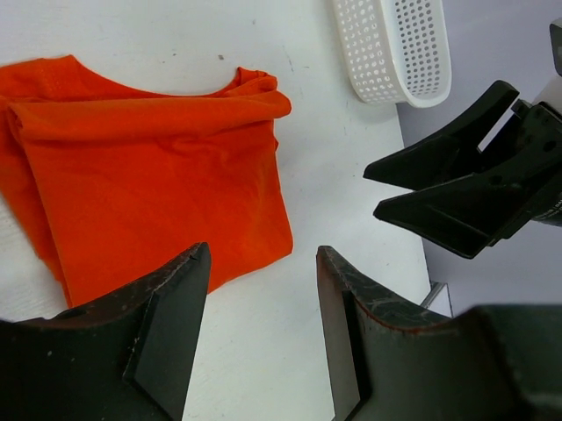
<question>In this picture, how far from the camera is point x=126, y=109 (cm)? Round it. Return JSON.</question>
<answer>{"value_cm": 24}</answer>
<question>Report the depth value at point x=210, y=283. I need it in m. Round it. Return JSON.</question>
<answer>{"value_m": 0.31}</answer>
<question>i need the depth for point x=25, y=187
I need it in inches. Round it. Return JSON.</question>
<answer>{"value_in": 9}</answer>
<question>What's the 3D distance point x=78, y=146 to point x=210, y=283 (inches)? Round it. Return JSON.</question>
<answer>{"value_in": 6}</answer>
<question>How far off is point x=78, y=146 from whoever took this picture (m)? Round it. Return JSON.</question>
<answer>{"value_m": 0.24}</answer>
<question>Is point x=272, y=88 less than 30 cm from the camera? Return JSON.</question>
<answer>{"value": false}</answer>
